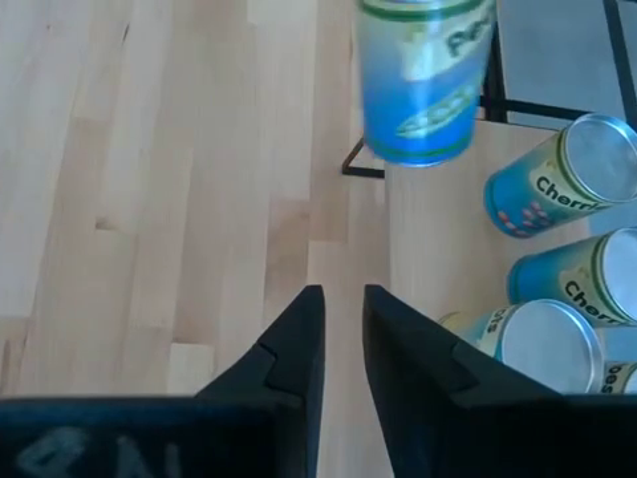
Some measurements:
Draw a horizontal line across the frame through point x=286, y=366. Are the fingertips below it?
no
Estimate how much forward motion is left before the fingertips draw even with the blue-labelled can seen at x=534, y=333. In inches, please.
5.2 in
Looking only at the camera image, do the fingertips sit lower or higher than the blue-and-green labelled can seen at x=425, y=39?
lower
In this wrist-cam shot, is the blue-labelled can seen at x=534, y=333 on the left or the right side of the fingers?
right
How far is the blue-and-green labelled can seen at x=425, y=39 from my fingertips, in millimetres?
144 mm
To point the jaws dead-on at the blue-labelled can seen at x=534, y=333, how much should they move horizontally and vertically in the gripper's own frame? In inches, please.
5.3 in right, then 3.6 in down
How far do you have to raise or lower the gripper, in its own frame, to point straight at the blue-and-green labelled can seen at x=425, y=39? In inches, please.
2.8 in up
